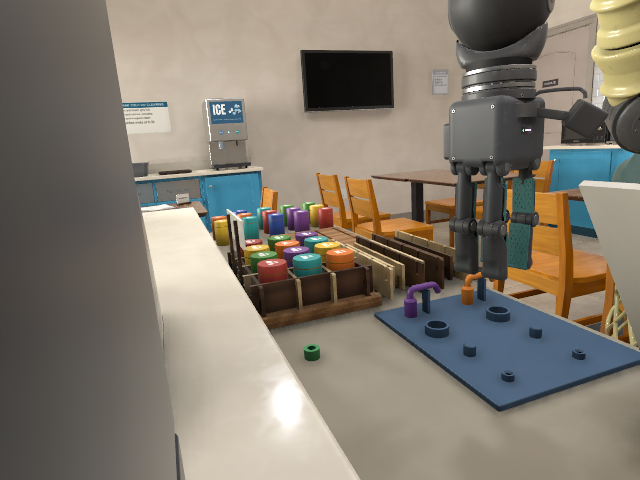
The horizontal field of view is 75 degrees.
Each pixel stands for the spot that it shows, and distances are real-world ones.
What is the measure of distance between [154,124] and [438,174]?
280.6cm

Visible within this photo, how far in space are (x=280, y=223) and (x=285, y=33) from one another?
382.9 cm

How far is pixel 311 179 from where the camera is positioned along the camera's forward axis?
16.047ft

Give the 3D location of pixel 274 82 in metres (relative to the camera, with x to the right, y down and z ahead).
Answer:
(-0.492, -1.704, 4.539)

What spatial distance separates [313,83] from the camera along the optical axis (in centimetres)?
456.2

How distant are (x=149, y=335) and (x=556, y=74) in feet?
19.478

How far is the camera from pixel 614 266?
15.9cm

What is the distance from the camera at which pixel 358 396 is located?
0.480 m

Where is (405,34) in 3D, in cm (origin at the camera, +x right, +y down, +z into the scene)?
(101.1, -243.1, 496.1)

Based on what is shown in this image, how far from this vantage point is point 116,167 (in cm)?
8.4

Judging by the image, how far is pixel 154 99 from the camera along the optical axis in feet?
13.667

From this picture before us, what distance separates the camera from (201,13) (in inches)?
164.10

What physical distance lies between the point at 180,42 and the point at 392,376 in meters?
4.459

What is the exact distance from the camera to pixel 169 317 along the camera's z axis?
0.485 m

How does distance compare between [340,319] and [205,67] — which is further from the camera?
[205,67]

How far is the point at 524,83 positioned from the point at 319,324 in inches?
17.87

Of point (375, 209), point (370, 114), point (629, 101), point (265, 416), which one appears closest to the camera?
point (265, 416)

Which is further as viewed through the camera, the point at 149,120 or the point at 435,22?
the point at 435,22

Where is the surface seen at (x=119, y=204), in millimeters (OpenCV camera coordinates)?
(-38, -7, 80)

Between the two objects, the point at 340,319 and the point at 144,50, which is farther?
the point at 144,50

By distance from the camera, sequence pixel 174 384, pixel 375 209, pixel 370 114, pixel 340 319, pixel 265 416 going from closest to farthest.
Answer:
1. pixel 265 416
2. pixel 174 384
3. pixel 340 319
4. pixel 375 209
5. pixel 370 114

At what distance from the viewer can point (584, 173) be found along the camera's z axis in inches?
161.22

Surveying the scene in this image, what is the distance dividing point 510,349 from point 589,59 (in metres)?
5.230
